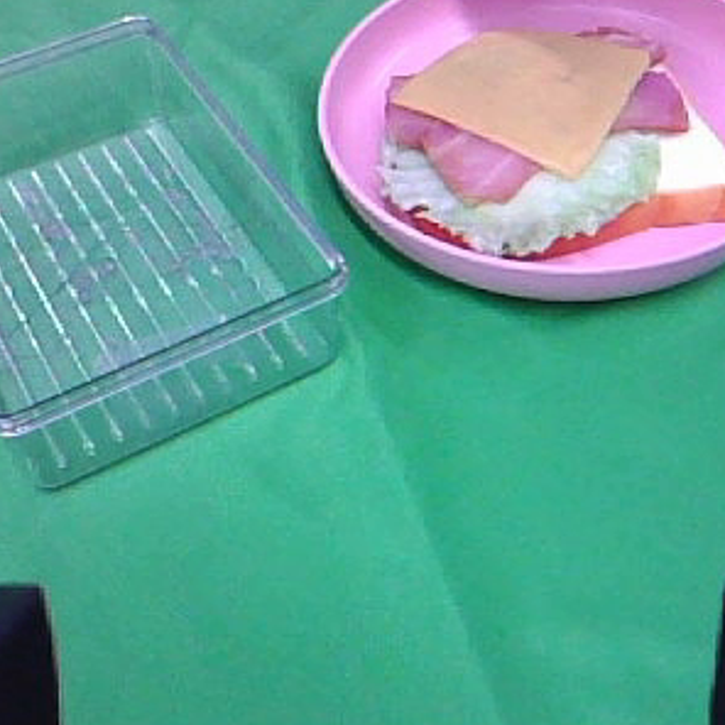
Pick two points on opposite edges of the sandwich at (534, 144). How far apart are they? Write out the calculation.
Actual size ≈ 14.2 cm
Edges: (383, 144), (723, 144)
Size in pixels = 723 − 383 = 340 px
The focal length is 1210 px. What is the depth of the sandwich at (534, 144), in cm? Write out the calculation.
Distance = focal length × actual size / size in pixels = 1210 × 14.2 / 340 = 50.5 cm
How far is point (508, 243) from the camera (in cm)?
47.3
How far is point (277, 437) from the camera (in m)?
0.441
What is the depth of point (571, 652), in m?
0.382
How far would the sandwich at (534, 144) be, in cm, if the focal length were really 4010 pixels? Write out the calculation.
Distance = focal length × actual size / size in pixels = 4010 × 14.2 / 340 = 167.5 cm
